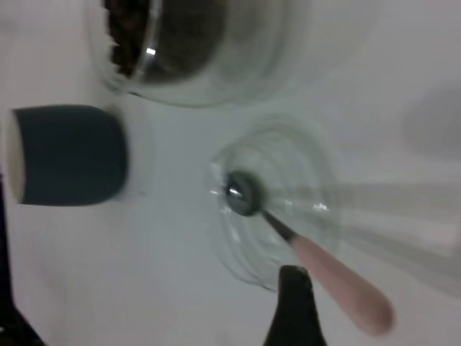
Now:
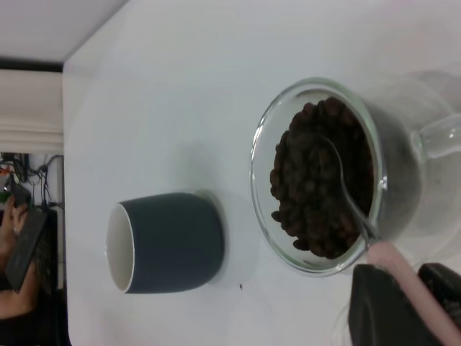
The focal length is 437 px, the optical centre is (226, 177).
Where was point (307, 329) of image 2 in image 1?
[196, 216]
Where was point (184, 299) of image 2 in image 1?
[100, 225]
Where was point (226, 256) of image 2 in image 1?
[131, 168]
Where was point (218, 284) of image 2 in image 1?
[126, 199]
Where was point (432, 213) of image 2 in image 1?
[286, 63]
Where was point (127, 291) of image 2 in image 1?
[23, 199]
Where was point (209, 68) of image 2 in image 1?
out of view
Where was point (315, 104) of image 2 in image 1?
out of view
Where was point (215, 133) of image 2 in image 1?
hidden
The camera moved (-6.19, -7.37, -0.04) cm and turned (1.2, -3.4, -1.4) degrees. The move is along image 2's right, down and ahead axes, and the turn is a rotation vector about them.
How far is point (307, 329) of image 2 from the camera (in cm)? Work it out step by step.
In image 1: (196, 216)
Lens distortion: small
With the camera's turn undone = (196, 216) rotated by (-1.2, 3.4, 1.4) degrees = (221, 225)
Shift in y = 225 - 329 = -104 px
Pixels from centre = 225 - 177 = 48 px
Depth = (focal length × move down - pixels from centre × move ahead) / shift = (437 × (-7.37) - 48 × (-0.04)) / (-104) = (-3220.69 - (-1.92)) / (-104) = -3218.77 / (-104) = 30.9 cm
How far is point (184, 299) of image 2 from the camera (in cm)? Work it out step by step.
In image 1: (100, 225)
Lens distortion: small
With the camera's turn undone = (100, 225) rotated by (-1.2, 3.4, 1.4) degrees = (126, 231)
Shift in y = 231 - 299 = -68 px
Pixels from centre = 231 - 177 = 54 px
Depth = (focal length × move down - pixels from centre × move ahead) / shift = (437 × (-7.37) - 54 × (-0.04)) / (-68) = (-3220.69 - (-2.16)) / (-68) = -3218.53 / (-68) = 47.3 cm
